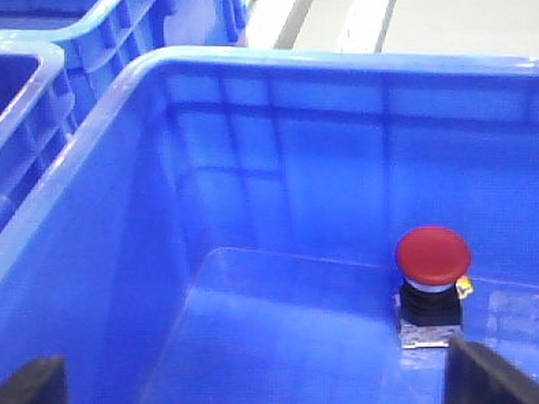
| the red button seen at column 431, row 251 aperture needed (mm) | 37 |
| the blue crate seen at column 201, row 251 observed depth (mm) | 456 |
| the red button seen at column 431, row 251 z distance from camera (mm) | 347 |
